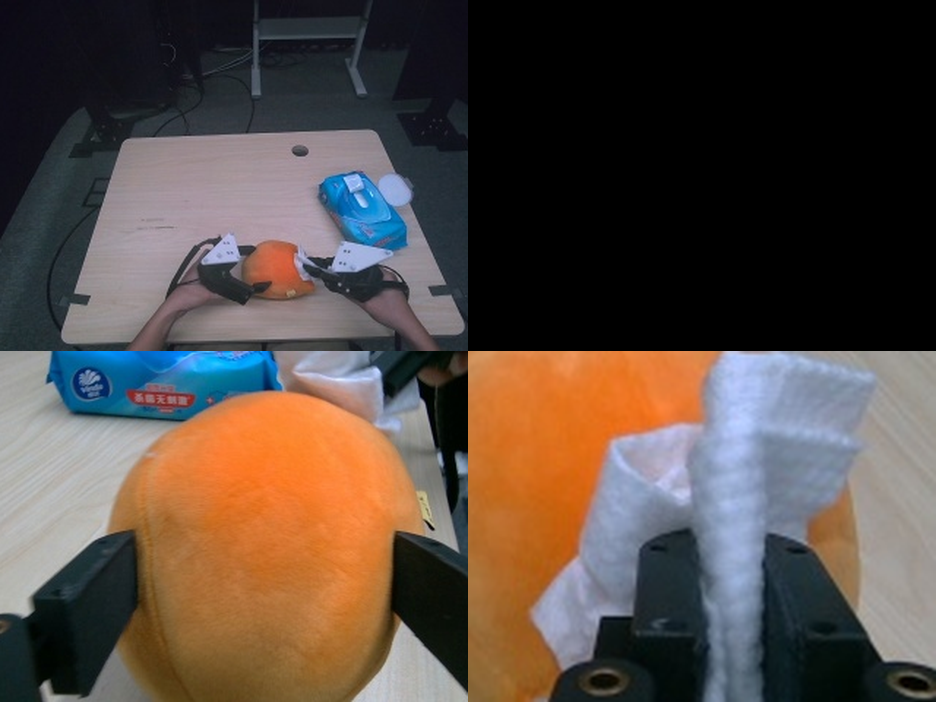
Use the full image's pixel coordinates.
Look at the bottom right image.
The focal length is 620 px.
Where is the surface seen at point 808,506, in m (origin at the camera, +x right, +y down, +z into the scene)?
(0.021, -0.004, 0.124)

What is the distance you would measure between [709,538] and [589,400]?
4.4 cm

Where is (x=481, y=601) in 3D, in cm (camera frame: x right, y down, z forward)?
(-4.3, 1.5, 11.9)

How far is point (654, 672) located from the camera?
0.238 feet

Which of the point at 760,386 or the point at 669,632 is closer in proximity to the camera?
the point at 669,632

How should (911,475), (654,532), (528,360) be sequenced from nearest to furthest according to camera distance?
(654,532) < (528,360) < (911,475)

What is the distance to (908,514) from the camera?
26.9 centimetres

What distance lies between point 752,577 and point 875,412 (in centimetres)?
24.0

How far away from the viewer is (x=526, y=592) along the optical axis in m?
0.114

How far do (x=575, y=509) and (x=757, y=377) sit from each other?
3.9 centimetres

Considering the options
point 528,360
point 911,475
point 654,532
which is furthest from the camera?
point 911,475

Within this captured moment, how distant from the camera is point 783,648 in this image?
78 mm

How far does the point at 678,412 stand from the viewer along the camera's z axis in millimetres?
117

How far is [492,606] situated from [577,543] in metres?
0.024

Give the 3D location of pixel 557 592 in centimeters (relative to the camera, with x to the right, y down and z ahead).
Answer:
(-2.5, 1.1, 10.6)

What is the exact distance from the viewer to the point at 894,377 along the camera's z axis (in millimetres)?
332

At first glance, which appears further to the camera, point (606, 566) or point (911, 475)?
point (911, 475)

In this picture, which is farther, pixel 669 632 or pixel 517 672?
pixel 517 672

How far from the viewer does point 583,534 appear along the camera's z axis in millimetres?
104

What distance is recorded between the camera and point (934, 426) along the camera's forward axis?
1.027 ft

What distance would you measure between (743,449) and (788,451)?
23 millimetres

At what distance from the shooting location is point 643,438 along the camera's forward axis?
10.6 cm
